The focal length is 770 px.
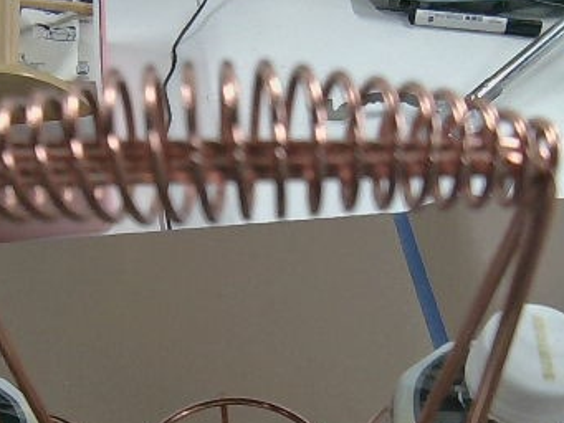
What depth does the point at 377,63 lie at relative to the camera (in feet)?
2.811

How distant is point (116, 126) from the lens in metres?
0.105

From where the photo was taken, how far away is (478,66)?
854 millimetres

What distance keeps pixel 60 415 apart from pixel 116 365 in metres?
0.044

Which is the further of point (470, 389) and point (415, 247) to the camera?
point (415, 247)

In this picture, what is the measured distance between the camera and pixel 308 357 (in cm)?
45.9

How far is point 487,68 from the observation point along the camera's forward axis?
0.851 m

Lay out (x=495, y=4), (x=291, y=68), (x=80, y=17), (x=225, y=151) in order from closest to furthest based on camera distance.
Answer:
(x=225, y=151) < (x=80, y=17) < (x=291, y=68) < (x=495, y=4)

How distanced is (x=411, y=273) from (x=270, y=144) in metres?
0.416

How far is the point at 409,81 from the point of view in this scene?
2.736 ft

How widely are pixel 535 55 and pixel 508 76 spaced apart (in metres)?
0.047

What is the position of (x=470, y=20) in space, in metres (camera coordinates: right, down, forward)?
(0.207, -0.210, 0.895)

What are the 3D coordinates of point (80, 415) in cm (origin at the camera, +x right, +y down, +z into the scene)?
(-11.5, 11.7, 42.5)

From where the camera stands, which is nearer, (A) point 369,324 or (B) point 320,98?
(B) point 320,98

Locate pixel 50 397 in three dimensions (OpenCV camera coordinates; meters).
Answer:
(-0.135, 0.108, 0.433)

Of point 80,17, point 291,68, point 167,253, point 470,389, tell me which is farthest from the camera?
point 291,68

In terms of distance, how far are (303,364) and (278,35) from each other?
0.525m

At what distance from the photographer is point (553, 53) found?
34.38 inches

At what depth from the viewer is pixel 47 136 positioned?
10.2 centimetres

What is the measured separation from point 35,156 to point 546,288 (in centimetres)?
45.2

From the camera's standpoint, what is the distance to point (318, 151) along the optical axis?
106 millimetres

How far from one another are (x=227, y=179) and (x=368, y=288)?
0.399 m

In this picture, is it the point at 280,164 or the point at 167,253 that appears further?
the point at 167,253
